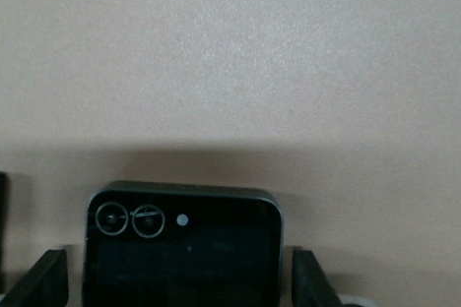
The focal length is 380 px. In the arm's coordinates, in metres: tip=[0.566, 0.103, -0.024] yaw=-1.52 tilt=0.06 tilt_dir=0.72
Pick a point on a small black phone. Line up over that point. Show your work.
Small black phone: at (182, 270)
Spot straight below the gripper: (180, 259)
Gap right in the picture ≈ 0.003 m
Gap up in the picture ≈ 0.007 m (measured parallel to the ground, though from here the point appears below the landing spot)
Picture right, in the arm's axes = (cos(yaw), sin(yaw)) = (cos(-1.52), sin(-1.52)) = (0.051, -0.999)
Picture up, in the arm's axes = (-sin(yaw), cos(yaw)) = (0.999, 0.051)
Move = gap right × picture right + gap up × picture up = 0.003 × (0.051, -0.999) + 0.007 × (0.999, 0.051) = (0.007, -0.003) m
Target = tip + move = (0.566, 0.103) + (0.007, -0.003) = (0.573, 0.100) m
Distance to move = √(0.007² + (-0.003)²) = 0.008 m
Lined up to begin with (within 0.02 m)? 0.008 < 0.02, so yes
